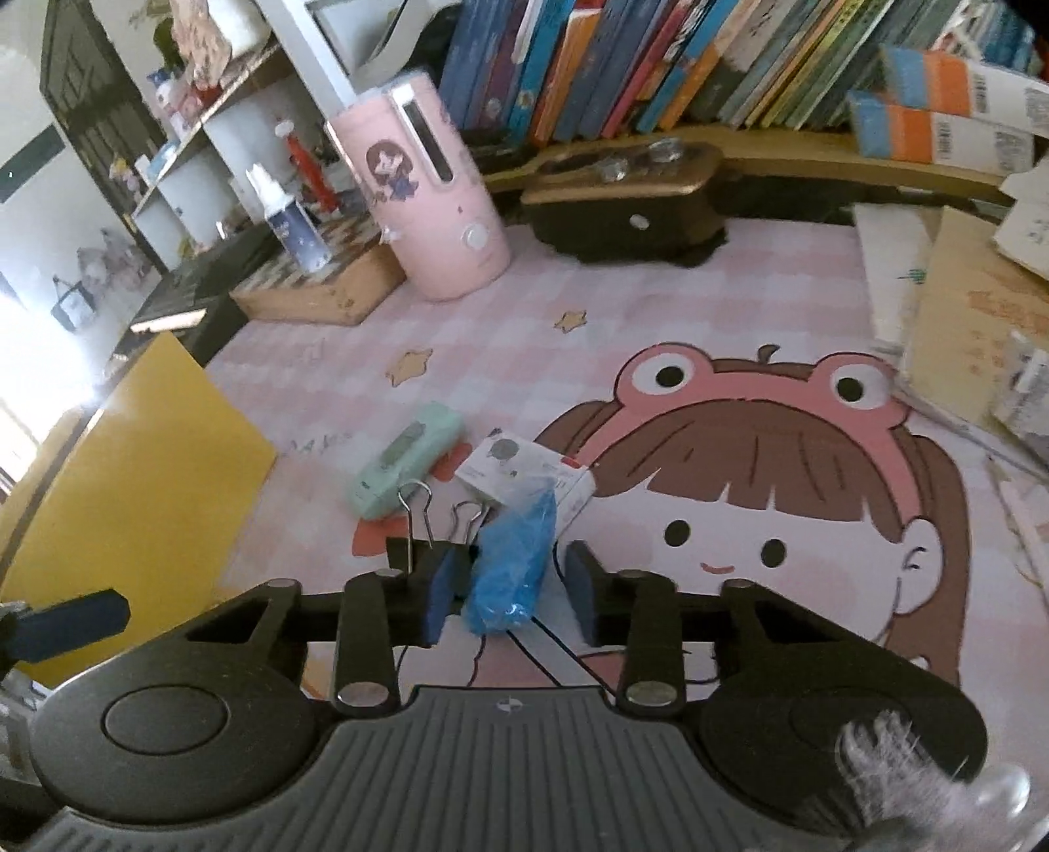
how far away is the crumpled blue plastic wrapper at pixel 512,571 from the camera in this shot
The depth is 160mm.
